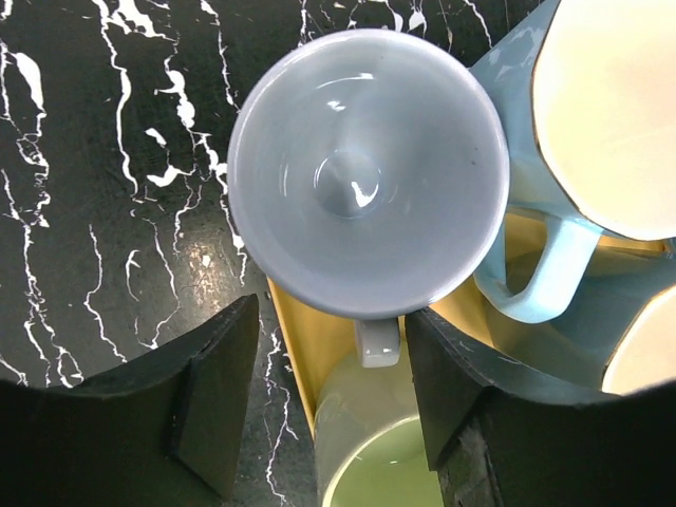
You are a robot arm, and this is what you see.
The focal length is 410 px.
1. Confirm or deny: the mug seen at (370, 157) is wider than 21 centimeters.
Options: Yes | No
No
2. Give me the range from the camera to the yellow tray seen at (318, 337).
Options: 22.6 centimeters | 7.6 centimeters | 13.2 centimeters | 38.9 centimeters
22.6 centimeters
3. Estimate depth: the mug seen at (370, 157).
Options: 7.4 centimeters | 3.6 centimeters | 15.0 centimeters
15.0 centimeters
